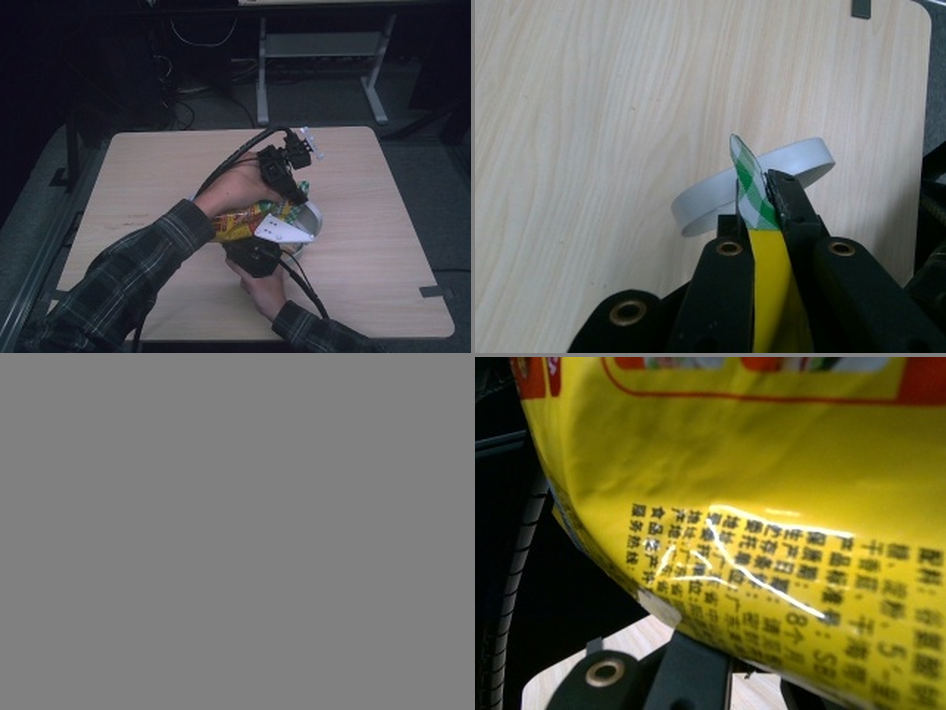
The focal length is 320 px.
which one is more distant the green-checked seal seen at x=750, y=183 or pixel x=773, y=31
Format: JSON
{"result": "pixel x=773, y=31"}
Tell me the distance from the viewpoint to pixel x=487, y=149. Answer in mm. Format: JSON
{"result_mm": 299}
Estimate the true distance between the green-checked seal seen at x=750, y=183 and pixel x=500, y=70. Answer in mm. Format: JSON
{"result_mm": 319}
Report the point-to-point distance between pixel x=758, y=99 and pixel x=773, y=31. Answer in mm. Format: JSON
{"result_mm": 78}
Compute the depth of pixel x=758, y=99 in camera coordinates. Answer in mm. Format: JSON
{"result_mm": 314}
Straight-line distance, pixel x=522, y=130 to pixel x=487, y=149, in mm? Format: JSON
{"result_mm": 33}
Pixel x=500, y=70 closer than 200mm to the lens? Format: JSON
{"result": false}
